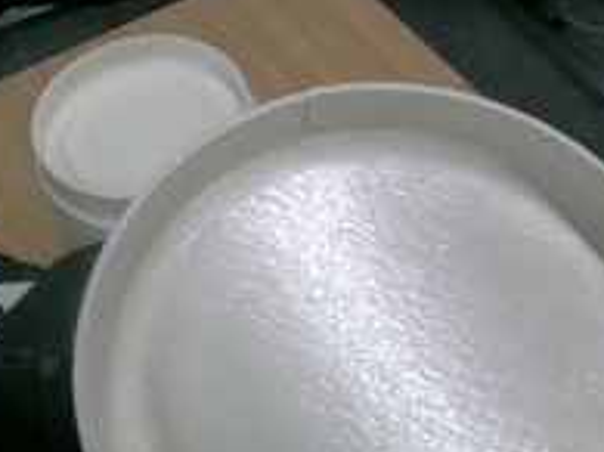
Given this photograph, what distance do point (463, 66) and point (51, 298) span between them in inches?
55.35

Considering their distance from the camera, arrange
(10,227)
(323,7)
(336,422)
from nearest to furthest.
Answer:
(336,422)
(10,227)
(323,7)

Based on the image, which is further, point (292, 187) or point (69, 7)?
point (69, 7)

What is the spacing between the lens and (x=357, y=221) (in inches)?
3.41

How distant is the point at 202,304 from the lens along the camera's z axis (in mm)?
82

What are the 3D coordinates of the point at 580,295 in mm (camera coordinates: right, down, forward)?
(34, 9, 82)

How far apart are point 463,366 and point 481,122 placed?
0.108 ft

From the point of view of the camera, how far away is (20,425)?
0.070 meters

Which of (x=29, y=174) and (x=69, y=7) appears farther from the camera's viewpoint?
(x=69, y=7)

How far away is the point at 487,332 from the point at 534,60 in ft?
4.717

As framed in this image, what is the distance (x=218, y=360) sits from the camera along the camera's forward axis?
7.8cm

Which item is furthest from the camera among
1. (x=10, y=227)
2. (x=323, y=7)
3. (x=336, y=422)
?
(x=323, y=7)

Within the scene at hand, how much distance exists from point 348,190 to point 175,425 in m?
0.037

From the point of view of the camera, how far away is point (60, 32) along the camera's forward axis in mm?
1207

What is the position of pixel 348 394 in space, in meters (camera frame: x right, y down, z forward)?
(0.005, 0.019, 0.076)

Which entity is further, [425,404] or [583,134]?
[583,134]

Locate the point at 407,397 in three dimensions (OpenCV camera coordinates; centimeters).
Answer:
(1.2, 2.0, 7.6)

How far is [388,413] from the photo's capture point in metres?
0.075

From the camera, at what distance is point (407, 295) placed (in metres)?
0.082

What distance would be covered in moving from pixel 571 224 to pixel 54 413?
0.217 ft

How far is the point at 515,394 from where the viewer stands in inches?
3.01

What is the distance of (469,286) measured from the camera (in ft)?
0.271
